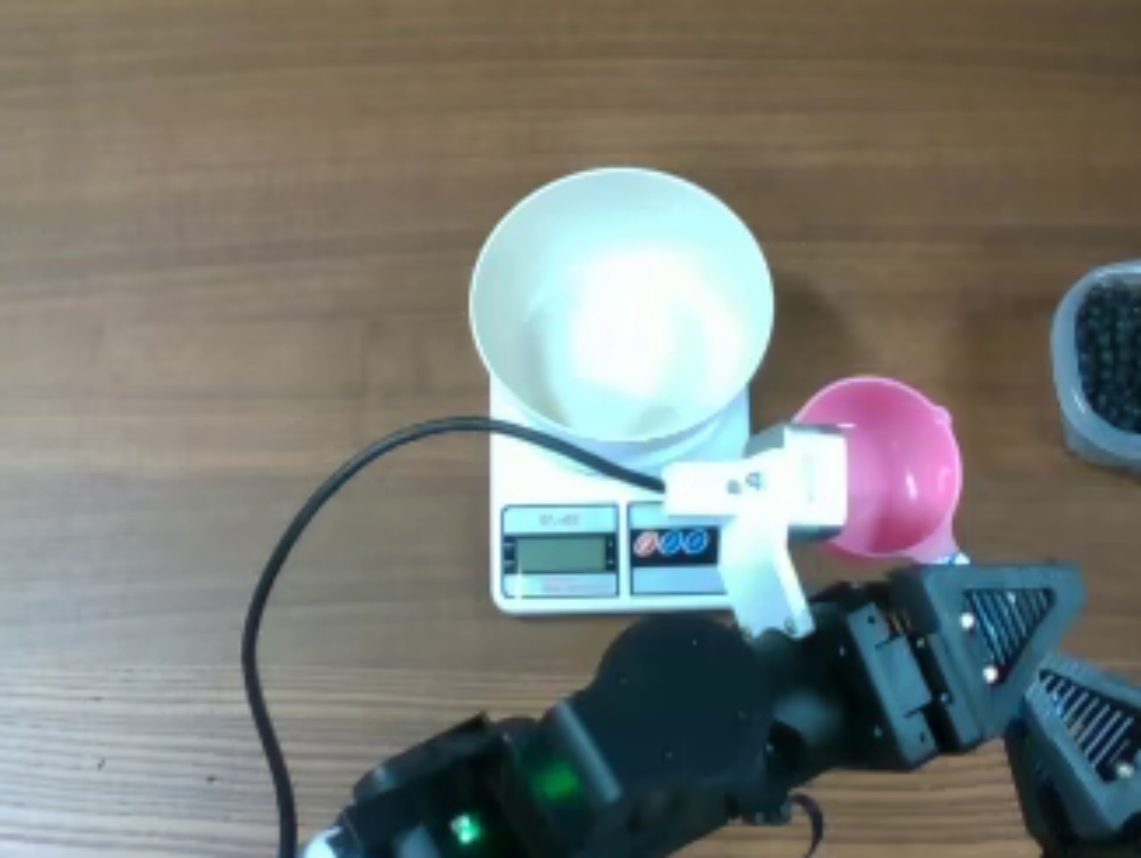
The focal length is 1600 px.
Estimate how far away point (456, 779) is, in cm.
54.1
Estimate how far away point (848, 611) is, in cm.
54.8
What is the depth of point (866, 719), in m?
0.569
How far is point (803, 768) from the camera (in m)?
0.568
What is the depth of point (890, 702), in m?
0.549
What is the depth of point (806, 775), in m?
0.572
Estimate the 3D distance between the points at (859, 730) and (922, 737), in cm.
2.8
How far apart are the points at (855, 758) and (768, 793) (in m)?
0.041
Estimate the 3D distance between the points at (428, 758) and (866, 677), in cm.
15.4
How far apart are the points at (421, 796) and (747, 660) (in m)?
0.121
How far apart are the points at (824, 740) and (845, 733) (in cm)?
0.9
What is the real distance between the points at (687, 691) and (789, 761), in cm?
9.5
